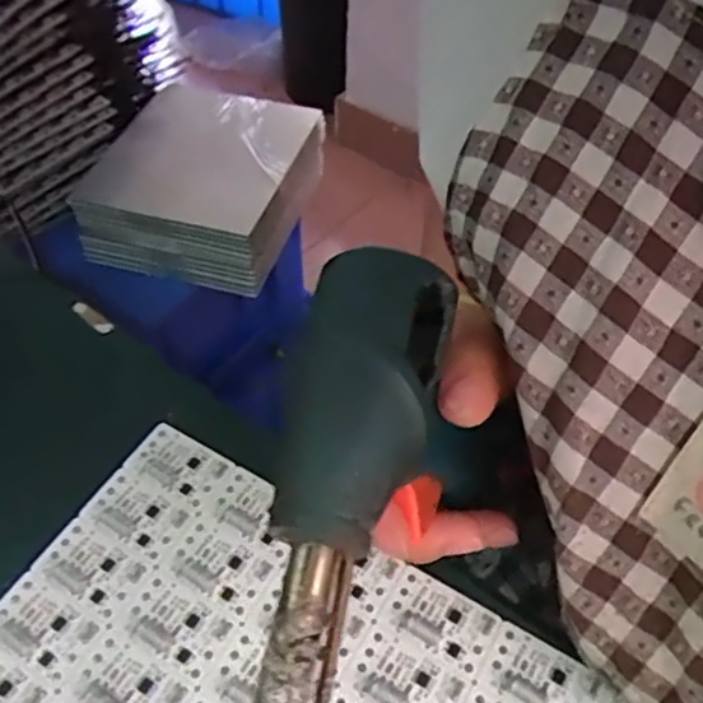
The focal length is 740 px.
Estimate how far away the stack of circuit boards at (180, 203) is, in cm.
86.0
